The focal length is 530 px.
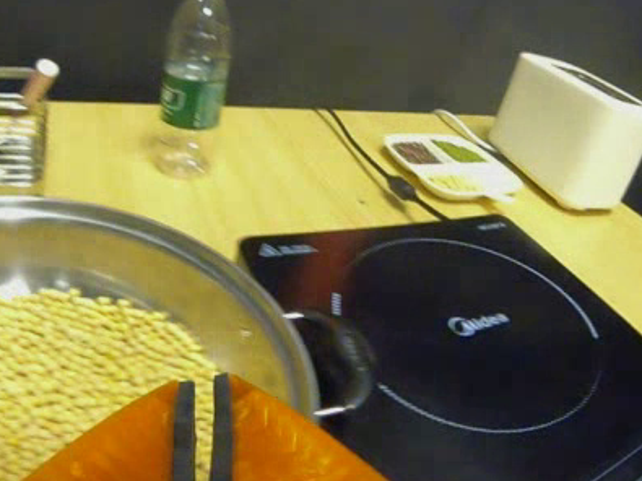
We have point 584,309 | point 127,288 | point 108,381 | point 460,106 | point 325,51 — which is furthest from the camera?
point 460,106

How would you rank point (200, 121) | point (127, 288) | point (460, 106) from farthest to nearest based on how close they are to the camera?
1. point (460, 106)
2. point (200, 121)
3. point (127, 288)

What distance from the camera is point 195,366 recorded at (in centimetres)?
26.6

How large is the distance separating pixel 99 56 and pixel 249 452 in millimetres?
681

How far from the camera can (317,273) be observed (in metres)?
0.33

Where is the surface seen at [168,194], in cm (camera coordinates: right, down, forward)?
(-13.9, -4.6, 45.8)

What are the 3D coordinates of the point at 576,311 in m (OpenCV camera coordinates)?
(0.192, 0.069, 0.355)

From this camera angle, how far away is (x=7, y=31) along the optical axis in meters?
0.55

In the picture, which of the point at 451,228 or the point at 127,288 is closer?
the point at 127,288

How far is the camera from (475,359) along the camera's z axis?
298 mm

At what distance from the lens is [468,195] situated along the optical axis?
54.4 cm

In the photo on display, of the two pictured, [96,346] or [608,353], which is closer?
[96,346]

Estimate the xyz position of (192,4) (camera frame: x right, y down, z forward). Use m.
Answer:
(-0.106, -0.232, 0.396)

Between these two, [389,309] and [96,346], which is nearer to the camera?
[96,346]

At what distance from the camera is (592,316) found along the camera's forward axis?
0.35m

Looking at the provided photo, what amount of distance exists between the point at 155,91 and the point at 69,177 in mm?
313

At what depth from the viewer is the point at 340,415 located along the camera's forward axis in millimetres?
249

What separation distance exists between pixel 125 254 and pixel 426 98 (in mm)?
697

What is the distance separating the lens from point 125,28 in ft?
2.01

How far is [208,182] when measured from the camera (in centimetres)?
49.2

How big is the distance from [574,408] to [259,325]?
20.1cm

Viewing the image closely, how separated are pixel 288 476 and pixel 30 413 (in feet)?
0.55

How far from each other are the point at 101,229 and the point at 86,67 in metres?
0.47
